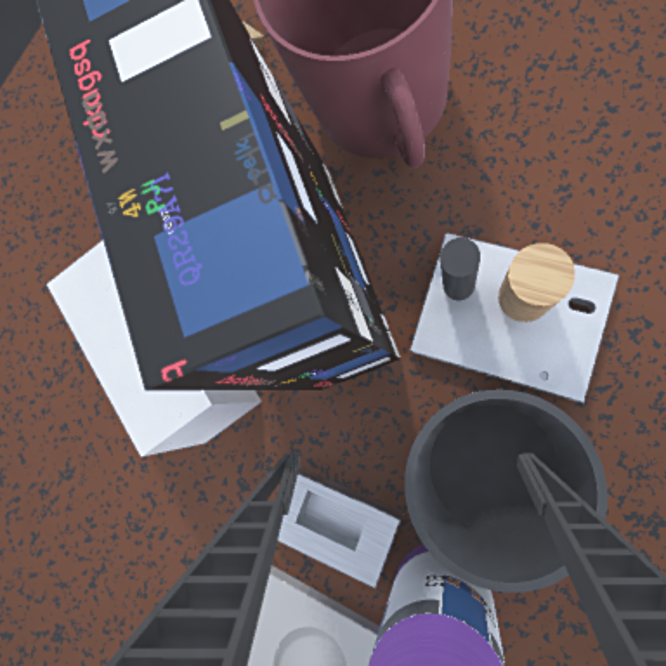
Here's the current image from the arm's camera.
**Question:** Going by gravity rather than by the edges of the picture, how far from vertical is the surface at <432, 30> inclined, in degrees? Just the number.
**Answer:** 1

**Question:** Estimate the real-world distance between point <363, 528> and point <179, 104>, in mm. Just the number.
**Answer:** 221

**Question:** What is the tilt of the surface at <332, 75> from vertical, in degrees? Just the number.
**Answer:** 0

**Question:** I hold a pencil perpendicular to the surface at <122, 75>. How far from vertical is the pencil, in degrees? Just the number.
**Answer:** 0

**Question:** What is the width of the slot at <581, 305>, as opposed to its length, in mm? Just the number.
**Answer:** 7

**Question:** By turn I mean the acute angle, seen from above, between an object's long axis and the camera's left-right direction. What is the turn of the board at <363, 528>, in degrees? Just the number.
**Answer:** 22

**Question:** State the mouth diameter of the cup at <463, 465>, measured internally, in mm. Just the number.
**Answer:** 74

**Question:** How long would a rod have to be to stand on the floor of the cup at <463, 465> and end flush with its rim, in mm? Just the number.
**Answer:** 51

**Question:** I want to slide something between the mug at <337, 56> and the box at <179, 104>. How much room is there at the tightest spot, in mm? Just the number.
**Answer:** 12

